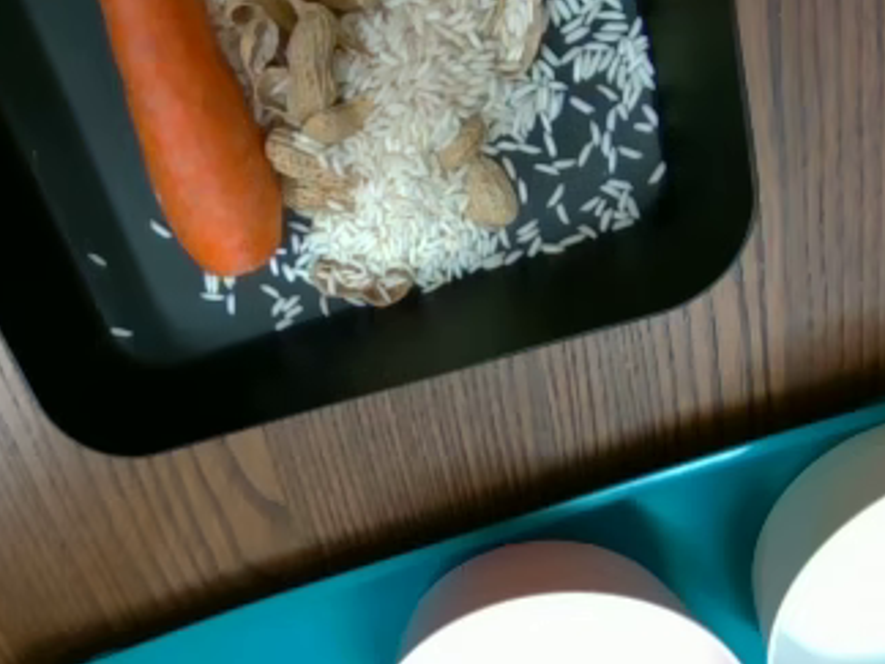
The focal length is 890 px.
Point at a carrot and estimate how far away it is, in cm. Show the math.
Position in the image: (217, 189)
Edge pixels: (133, 113), (233, 77)
Apparent span = √((233 - 133)² + (113 - 77)²) = 106 px
Real span ≈ 2.6 cm
Distance from the camera = focal length × real span / apparent span = 890 × 2.6 / 106 = 21.8 cm
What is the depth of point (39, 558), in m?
0.314
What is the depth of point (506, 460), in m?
0.285
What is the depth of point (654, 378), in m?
0.269
